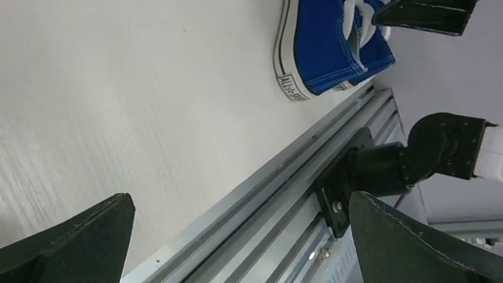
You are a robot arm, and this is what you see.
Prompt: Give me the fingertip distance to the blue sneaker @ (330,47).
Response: 0.245 meters.

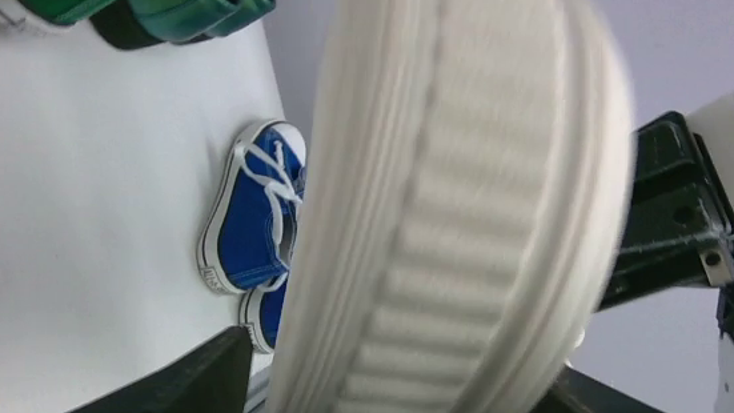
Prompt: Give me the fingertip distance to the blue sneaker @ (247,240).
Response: 0.332 meters.

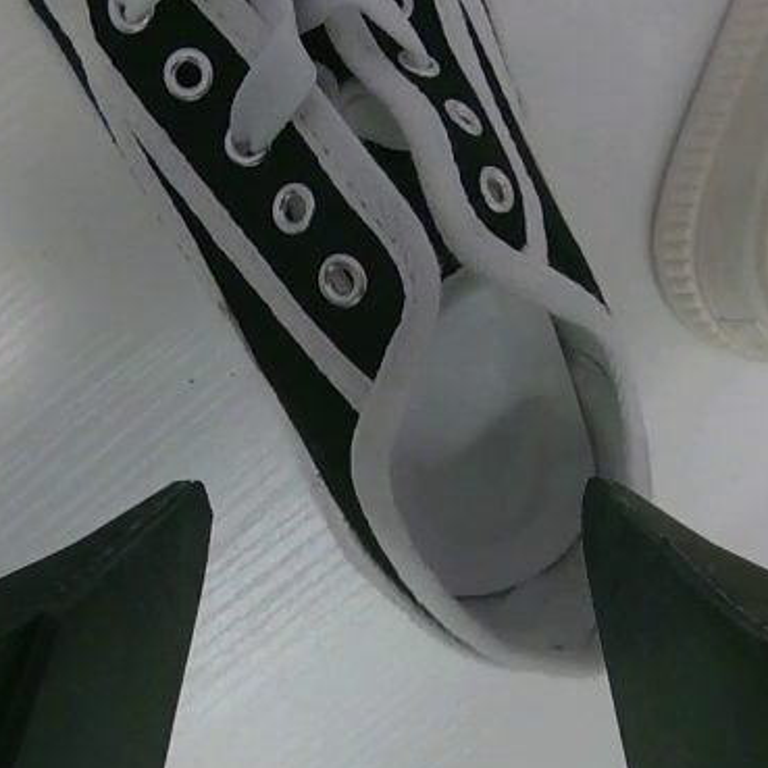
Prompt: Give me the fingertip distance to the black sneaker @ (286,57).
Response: 0.078 meters.

